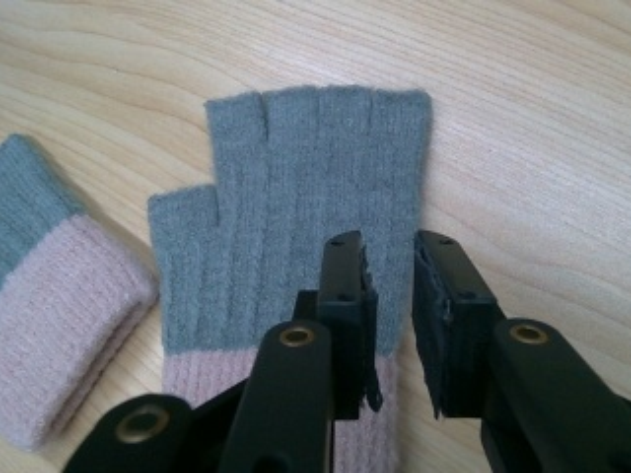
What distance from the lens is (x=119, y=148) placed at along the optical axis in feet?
0.67

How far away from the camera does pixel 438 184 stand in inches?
6.34

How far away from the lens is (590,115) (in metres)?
0.15

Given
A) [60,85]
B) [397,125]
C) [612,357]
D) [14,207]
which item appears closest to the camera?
[612,357]

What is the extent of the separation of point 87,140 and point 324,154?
116mm

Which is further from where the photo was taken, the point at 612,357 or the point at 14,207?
the point at 14,207

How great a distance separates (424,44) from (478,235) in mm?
84

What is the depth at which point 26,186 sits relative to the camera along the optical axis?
19.9 centimetres

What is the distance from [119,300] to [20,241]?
0.193 ft

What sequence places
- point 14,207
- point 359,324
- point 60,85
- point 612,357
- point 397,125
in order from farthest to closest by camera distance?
1. point 60,85
2. point 14,207
3. point 397,125
4. point 612,357
5. point 359,324

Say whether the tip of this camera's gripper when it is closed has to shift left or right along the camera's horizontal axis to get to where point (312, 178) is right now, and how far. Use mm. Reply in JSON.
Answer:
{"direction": "left", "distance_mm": 19}

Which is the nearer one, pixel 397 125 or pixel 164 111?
pixel 397 125

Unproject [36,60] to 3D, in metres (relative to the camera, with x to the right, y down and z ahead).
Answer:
(-0.141, -0.090, 0.229)

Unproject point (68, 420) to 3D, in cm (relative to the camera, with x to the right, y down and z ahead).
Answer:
(-9.5, 7.2, 17.4)

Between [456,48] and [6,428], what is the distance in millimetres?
226

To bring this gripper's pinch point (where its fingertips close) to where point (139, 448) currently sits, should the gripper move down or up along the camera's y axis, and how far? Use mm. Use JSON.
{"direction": "down", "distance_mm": 19}

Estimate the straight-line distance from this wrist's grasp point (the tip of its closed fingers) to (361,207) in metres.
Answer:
0.06

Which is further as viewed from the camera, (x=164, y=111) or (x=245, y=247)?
(x=164, y=111)

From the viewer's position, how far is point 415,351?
153mm

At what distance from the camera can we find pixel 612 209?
143mm

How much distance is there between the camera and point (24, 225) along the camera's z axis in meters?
0.19

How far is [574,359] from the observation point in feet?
0.20

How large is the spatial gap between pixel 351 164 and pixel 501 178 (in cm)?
5.8

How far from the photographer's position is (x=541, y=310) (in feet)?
0.47

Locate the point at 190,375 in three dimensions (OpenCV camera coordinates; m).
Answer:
(-0.048, 0.054, 0.170)

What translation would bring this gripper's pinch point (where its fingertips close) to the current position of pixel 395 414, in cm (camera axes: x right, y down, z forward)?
(0.9, 5.5, 3.5)

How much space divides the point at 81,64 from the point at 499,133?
0.20 meters
